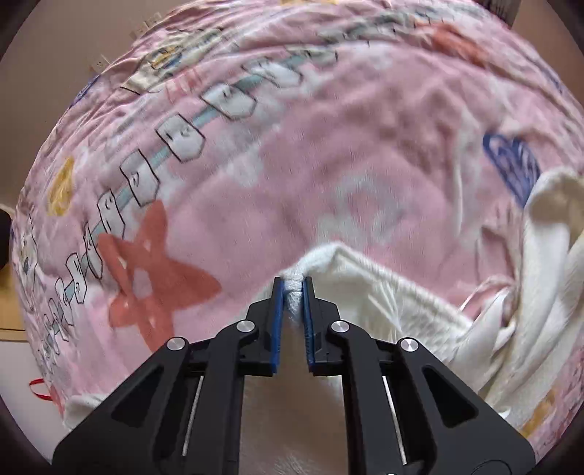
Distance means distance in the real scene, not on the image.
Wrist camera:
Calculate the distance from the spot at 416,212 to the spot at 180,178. 19 centimetres
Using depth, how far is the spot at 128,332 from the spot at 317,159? 22 centimetres
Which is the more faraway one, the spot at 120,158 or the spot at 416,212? the spot at 120,158
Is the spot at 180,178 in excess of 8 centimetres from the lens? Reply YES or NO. YES
